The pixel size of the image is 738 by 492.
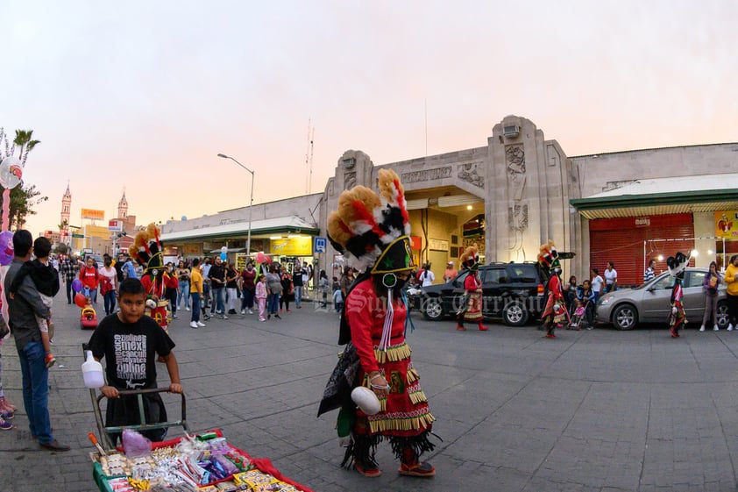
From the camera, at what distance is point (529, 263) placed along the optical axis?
13852 mm

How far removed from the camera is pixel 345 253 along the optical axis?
3787 mm

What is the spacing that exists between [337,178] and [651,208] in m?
16.9

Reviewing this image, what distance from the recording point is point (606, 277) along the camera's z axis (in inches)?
635

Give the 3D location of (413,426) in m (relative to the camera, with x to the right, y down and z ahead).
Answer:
(0.33, 1.34, 3.34)

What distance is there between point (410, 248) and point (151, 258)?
23.3 ft

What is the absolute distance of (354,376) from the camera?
342 centimetres

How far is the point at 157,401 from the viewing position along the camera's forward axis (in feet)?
10.2

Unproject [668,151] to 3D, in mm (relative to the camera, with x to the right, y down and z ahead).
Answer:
(11685, -3695, 17516)

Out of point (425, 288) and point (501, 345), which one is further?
point (425, 288)

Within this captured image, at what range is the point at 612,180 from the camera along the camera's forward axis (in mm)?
18391

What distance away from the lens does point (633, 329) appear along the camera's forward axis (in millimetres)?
12016

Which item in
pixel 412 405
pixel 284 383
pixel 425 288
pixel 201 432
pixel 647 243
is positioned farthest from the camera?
pixel 647 243

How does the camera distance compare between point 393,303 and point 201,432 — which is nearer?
point 393,303

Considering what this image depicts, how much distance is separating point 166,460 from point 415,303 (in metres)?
13.2

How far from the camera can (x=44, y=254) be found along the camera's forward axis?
4.34 metres

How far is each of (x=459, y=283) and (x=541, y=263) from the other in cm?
304

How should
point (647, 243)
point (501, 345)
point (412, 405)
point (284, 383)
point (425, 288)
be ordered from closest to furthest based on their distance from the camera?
point (412, 405) < point (284, 383) < point (501, 345) < point (425, 288) < point (647, 243)

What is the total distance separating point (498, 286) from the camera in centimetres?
1370

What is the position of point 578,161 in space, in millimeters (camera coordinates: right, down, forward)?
(8977, -3598, 19188)

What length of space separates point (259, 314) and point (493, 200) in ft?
40.8

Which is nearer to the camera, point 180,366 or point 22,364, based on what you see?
point 22,364

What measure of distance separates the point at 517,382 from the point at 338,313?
36.7 ft
